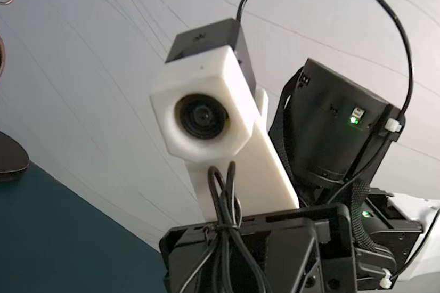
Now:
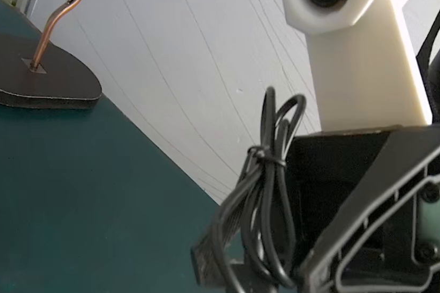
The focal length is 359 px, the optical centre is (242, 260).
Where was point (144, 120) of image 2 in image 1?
[77, 181]
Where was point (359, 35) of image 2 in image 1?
moved
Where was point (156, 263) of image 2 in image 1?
out of view
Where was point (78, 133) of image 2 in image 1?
[7, 206]
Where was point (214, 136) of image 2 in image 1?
[149, 188]
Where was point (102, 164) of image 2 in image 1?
[35, 233]
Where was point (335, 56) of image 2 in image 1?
moved
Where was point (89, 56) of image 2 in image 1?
[13, 126]
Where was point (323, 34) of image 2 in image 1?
moved
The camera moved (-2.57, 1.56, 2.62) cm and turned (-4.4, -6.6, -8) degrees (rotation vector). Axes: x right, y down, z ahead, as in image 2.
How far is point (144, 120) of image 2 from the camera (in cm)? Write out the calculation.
Match in image 1: (77, 181)
Lens distortion: small, but non-square pixels can throw off triangulation
Depth ≈ 68.7 cm
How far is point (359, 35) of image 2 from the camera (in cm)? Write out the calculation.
Match in image 1: it moved, so can't triangulate
Depth ≈ 14.4 cm
